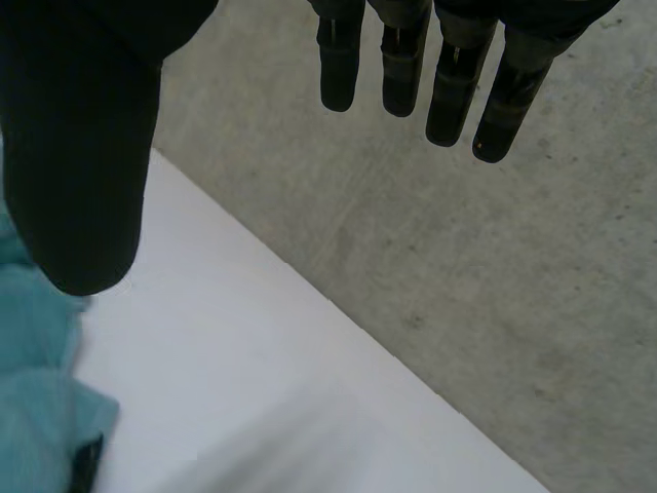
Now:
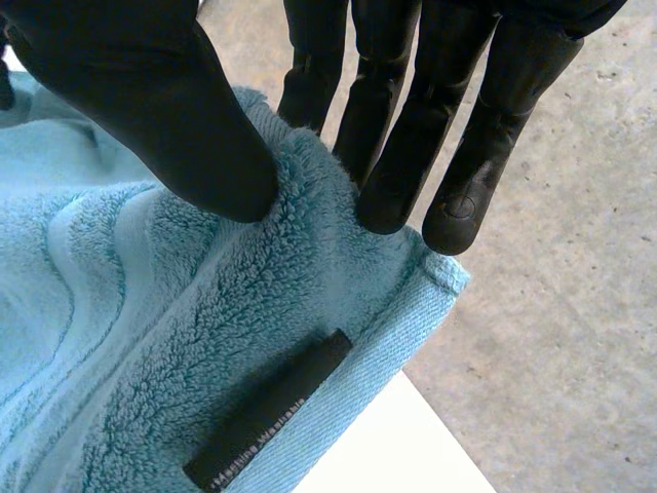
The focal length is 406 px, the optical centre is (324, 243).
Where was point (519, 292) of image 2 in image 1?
[574, 288]
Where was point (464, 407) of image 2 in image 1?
[542, 440]
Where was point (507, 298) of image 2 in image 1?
[560, 298]
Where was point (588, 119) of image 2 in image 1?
[603, 76]
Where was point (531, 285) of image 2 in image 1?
[586, 277]
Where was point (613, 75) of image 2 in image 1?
[619, 22]
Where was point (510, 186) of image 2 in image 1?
[532, 169]
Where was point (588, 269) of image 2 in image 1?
[650, 244]
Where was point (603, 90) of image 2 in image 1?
[612, 41]
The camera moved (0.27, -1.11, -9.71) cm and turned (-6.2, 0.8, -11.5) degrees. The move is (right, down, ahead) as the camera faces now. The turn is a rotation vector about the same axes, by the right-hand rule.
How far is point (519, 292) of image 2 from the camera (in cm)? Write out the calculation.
Match in image 1: (574, 288)
Lens distortion: small
Without the rotation = (574, 288) rotated by (6.2, -0.8, 11.5) degrees = (554, 291)
Disparity in x = 554 - 519 = 35 px
Pixels from centre = 554 - 324 = 230 px
Depth = (focal length * move right - pixels from centre * move ahead) / disparity = (406 * 0.27 - 230 * (-9.71)) / 35 = (109.62 - (-2233.3)) / 35 = 2342.92 / 35 = 66.9 cm
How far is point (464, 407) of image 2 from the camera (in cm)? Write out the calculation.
Match in image 1: (542, 440)
Lens distortion: small
Without the rotation = (542, 440) rotated by (6.2, -0.8, 11.5) degrees = (487, 423)
Disparity in x = 487 - 464 = 23 px
Pixels from centre = 487 - 324 = 163 px
Depth = (focal length * move right - pixels from centre * move ahead) / disparity = (406 * 0.27 - 163 * (-9.71)) / 23 = (109.62 - (-1582.73)) / 23 = 1692.35 / 23 = 73.6 cm
